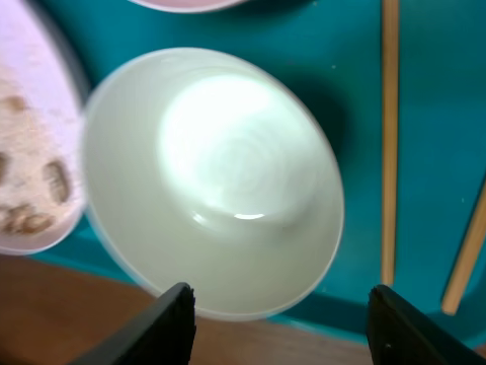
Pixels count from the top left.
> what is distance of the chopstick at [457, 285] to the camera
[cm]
The depth is 16.6 cm.
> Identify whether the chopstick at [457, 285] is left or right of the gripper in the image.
Right, no doubt.
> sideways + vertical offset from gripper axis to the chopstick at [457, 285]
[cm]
Move the gripper 9.0 cm right and 4.6 cm down.
